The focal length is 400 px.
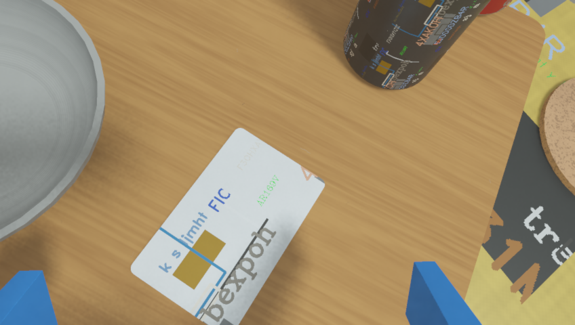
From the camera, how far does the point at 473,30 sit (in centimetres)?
25.2

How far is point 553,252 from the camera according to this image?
0.687 feet

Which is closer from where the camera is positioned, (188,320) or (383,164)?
(188,320)

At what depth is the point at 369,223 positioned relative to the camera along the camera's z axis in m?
0.201

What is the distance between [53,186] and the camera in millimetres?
172

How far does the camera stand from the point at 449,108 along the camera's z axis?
23.0 cm

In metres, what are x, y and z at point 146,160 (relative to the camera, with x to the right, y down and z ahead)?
(-0.069, -0.001, 0.196)

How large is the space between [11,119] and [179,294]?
11.5 centimetres

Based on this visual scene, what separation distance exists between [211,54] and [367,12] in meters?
0.086

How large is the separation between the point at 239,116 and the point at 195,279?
84 mm

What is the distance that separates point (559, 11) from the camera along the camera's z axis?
0.269 metres

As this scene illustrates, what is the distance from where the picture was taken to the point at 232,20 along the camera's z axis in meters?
0.230

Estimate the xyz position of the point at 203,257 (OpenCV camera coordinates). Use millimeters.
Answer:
(-38, 43, 184)

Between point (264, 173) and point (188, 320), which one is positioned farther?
point (264, 173)

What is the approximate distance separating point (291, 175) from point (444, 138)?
0.294ft

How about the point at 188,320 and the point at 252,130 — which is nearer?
the point at 188,320

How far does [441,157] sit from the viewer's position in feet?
0.718
